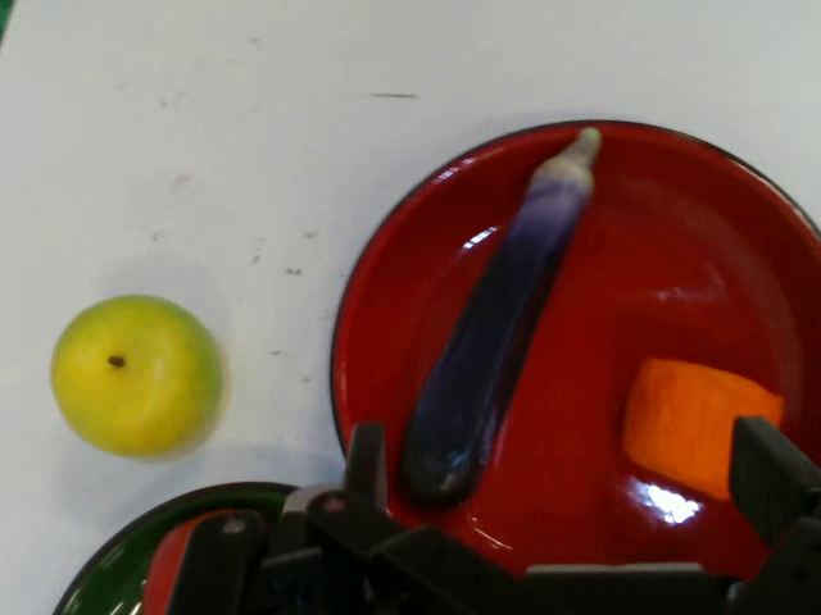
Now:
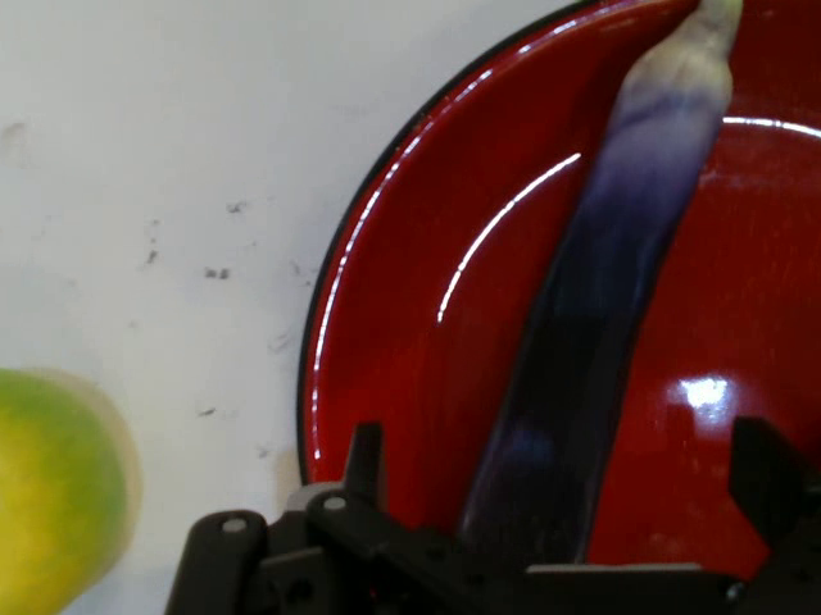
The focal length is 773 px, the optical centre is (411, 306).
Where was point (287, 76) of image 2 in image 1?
[351, 162]
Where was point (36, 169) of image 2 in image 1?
[194, 203]
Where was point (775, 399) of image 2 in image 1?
[614, 367]
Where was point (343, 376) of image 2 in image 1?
[360, 328]
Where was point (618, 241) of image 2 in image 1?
[522, 259]
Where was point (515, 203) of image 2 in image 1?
[475, 243]
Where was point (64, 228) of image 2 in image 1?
[205, 238]
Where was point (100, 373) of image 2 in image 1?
[214, 325]
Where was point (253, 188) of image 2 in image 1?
[322, 224]
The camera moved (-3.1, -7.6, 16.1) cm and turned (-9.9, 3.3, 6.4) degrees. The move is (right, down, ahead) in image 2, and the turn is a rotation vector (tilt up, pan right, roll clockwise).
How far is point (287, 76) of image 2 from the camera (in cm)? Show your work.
Match in image 1: (351, 162)
Lens distortion: small
With the camera's turn undone = (351, 162) rotated by (9.9, -3.3, -6.4) degrees = (278, 27)
Shift in y = 27 - 76 = -49 px
Pixels from centre = 27 - 306 = -279 px
Depth = (focal length * move down - pixels from centre * move ahead) / shift = (773 * (-7.6) - (-279) * 16.1) / (-49) = (-5874.8 - (-4491.9)) / (-49) = -1382.9 / (-49) = 28.2 cm
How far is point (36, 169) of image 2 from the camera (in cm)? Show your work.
Match in image 1: (194, 203)
Lens distortion: small
With the camera's turn undone = (194, 203) rotated by (9.9, -3.3, -6.4) degrees = (118, 89)
Shift in x = 118 - 36 = 82 px
Pixels from centre = 118 - 411 = -293 px
Depth = (focal length * move right - pixels from centre * move ahead) / shift = (773 * (-3.1) - (-293) * 16.1) / 82 = (-2396.3 - (-4717.3)) / 82 = 2321 / 82 = 28.3 cm
